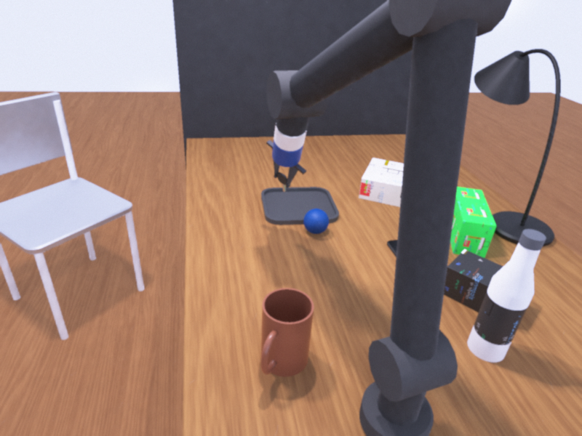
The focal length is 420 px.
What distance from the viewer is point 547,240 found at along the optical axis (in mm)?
989

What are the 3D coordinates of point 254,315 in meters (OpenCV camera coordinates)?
(-0.065, 0.173, 0.752)

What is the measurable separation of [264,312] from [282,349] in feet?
0.209

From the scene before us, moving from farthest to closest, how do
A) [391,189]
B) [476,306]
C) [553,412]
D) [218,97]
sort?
[218,97]
[391,189]
[476,306]
[553,412]

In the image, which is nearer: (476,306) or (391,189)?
(476,306)

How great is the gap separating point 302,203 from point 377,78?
2.143ft

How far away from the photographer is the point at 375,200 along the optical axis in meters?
1.138

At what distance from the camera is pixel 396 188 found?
1101 millimetres

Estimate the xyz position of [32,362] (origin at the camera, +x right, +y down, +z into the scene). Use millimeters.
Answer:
(-991, 556, 1617)

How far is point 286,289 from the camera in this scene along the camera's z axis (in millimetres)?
648

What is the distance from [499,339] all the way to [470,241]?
30.4cm

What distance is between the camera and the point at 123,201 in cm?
178.8

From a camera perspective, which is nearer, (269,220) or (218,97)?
(269,220)

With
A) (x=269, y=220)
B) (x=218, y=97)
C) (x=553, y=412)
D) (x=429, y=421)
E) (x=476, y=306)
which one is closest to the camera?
(x=429, y=421)

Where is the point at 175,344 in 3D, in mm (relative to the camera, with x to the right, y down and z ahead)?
(-473, 521, 1730)

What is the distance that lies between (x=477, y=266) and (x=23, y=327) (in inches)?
70.73

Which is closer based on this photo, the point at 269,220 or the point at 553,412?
the point at 553,412

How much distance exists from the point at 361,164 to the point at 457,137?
0.953m

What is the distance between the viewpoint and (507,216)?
42.24 inches

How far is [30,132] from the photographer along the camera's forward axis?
5.626 feet

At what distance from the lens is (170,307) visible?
75.20 inches

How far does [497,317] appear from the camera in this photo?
64.8 cm

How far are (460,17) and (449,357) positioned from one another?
0.369 m
